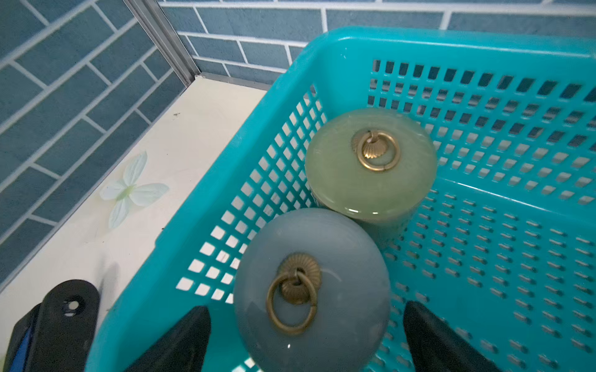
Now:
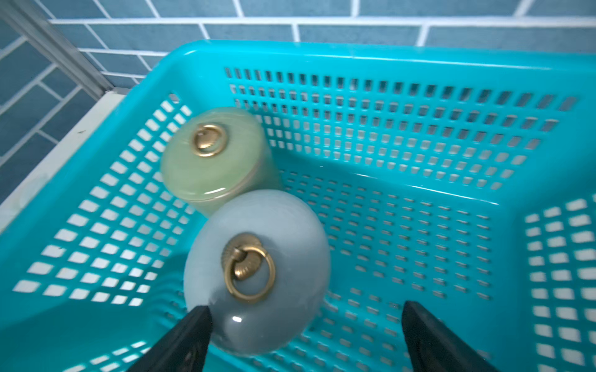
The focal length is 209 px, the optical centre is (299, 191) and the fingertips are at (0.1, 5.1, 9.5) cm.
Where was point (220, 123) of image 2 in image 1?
[389, 130]
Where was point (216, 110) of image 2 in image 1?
[370, 111]
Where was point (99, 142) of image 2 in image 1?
[253, 135]
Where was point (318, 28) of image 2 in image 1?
[480, 18]
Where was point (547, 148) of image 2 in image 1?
out of view
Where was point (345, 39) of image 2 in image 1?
[515, 32]
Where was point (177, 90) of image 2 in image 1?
[316, 82]
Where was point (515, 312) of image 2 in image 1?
out of view
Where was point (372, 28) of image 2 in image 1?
[566, 20]
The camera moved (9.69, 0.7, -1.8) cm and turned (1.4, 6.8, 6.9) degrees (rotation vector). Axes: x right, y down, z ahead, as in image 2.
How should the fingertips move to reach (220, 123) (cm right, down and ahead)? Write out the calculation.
Same point in image 1: (389, 130)
Lens distortion: small
Corrected for the turn = (389, 130) rotated by (-1.4, -6.8, -6.9) degrees = (353, 129)
Shift in x = 353 - 220 = 133 px
Pixels from centre = 353 - 299 = 54 px
Depth = (focal length * move right - pixels from centre * move ahead) / shift = (209 * 9.69 - 54 * (-1.8)) / 133 = (2025.21 - (-97.2)) / 133 = 2122.41 / 133 = 16.0 cm
Right of the camera: about -6.1 cm
Down from the camera: about -4.9 cm
Offset = (right, down, depth) - fingertips = (-6.1, -4.9, 16.0) - (0.1, 5.1, 9.5) = (-6.2, -10.0, 6.5) cm
Between the fingers? no
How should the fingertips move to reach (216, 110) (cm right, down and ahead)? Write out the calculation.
Same point in image 1: (370, 111)
Lens distortion: small
Corrected for the turn = (370, 111) rotated by (-1.4, -6.8, -6.9) degrees = (334, 113)
Shift in x = 334 - 216 = 118 px
Pixels from centre = 334 - 299 = 35 px
Depth = (focal length * move right - pixels from centre * move ahead) / shift = (209 * 9.69 - 35 * (-1.8)) / 118 = (2025.21 - (-63)) / 118 = 2088.21 / 118 = 17.7 cm
Right of the camera: about -7.1 cm
Down from the camera: about -6.4 cm
Offset = (right, down, depth) - fingertips = (-7.1, -6.4, 17.7) - (0.1, 5.1, 9.5) = (-7.2, -11.5, 8.2) cm
Between the fingers? no
